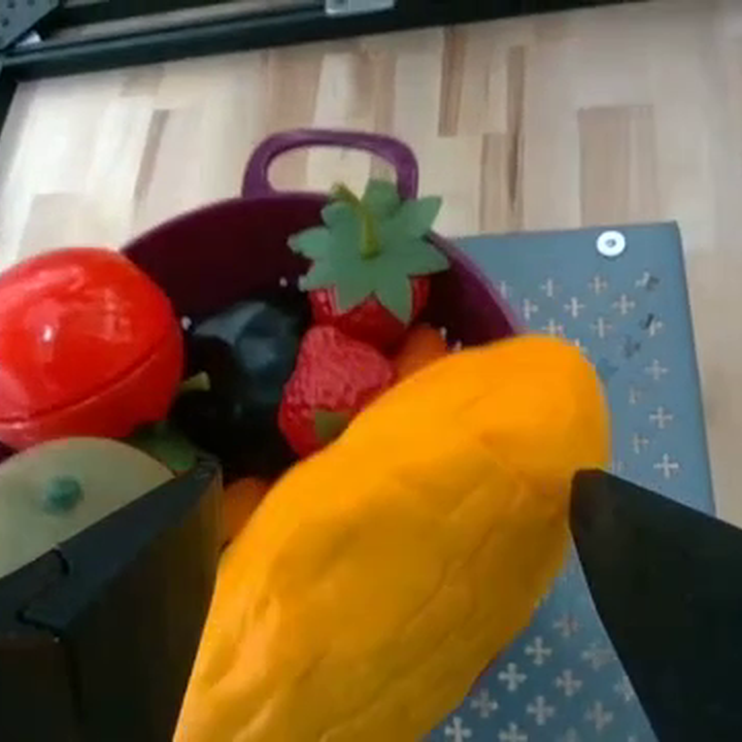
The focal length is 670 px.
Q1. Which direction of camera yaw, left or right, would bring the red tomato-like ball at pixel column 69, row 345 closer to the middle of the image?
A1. Left.

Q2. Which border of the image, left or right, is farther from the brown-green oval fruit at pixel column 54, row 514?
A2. Right.

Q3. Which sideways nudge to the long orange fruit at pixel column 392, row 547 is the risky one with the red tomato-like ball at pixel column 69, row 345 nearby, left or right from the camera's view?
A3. Left.

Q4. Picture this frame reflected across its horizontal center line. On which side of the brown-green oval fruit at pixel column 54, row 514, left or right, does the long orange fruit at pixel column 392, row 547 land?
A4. Right.

